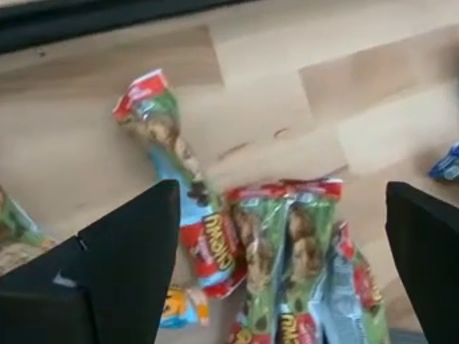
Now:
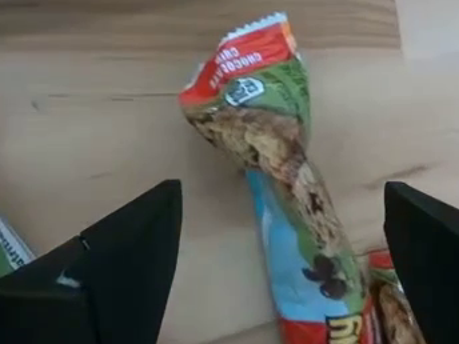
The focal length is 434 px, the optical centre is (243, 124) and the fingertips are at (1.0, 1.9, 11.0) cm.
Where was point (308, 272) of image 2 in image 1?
[189, 193]
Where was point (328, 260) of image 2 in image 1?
[198, 184]
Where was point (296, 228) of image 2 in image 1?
[180, 170]
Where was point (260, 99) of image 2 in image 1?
[153, 109]
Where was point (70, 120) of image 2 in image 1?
[48, 136]
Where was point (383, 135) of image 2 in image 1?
[221, 128]
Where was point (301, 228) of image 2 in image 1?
[182, 169]
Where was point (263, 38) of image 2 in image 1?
[151, 81]
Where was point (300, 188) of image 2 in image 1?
[178, 148]
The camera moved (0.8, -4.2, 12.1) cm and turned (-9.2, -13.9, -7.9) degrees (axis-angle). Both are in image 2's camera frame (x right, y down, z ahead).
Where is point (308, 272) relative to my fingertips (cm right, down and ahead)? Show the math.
Match in image 1: (189, 193)
Lens distortion: small
Corrected for the turn = (189, 193) rotated by (9.2, 13.9, 7.9) degrees = (291, 122)
Parallax in y = 122 − 272 = -150 px
Pixels from centre = 122 − 124 = -2 px
Depth = (focal length × move down − pixels from centre × move ahead) ÷ parallax = (434 × (-4.2) − (-2) × 12.1) ÷ (-150) = (-1822.8 − (-24.2)) ÷ (-150) = -1798.6 ÷ (-150) = 12.0 cm
Right of the camera = (x − centre x) × depth ÷ focal length = (308 − 243) × 12.0 ÷ 434 = 1.8 cm
Down from the camera = (y − centre y) × depth ÷ focal length = (272 − 124) × 12.0 ÷ 434 = 4.1 cm
Offset = (right, down, depth) − fingertips = (1.8, 4.1, 12.0) − (1.0, 1.9, 11.0) = (0.8, 2.2, 1.0) cm
Between the fingers? no
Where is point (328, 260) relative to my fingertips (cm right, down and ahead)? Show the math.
Match in image 1: (198, 184)
Lens distortion: small
Corrected for the turn = (198, 184) rotated by (9.2, 13.9, 7.9) degrees = (301, 114)
Parallax in y = 114 − 260 = -146 px
Pixels from centre = 114 − 124 = -10 px
Depth = (focal length × move down − pixels from centre × move ahead) ÷ parallax = (434 × (-4.2) − (-10) × 12.1) ÷ (-146) = (-1822.8 − (-121)) ÷ (-146) = -1701.8 ÷ (-146) = 11.7 cm
Right of the camera = (x − centre x) × depth ÷ focal length = (328 − 243) × 11.7 ÷ 434 = 2.3 cm
Down from the camera = (y − centre y) × depth ÷ focal length = (260 − 124) × 11.7 ÷ 434 = 3.7 cm
Offset = (right, down, depth) − fingertips = (2.3, 3.7, 11.7) − (1.0, 1.9, 11.0) = (1.3, 1.8, 0.7) cm
Between the fingers? no
